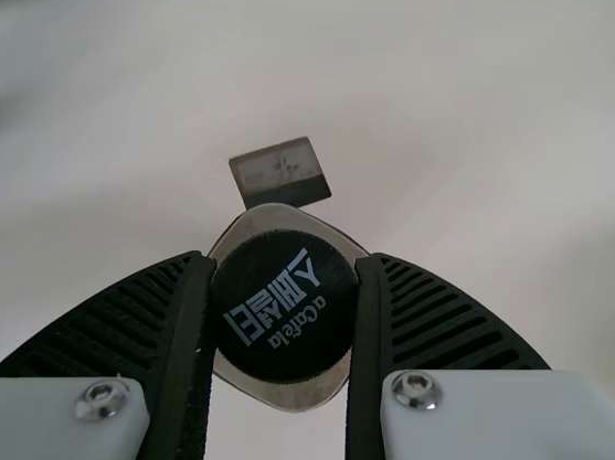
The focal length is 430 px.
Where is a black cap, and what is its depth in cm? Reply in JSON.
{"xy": [285, 288], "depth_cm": 10.6}
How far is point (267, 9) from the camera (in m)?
0.35
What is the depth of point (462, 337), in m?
0.09
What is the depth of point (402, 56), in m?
0.36
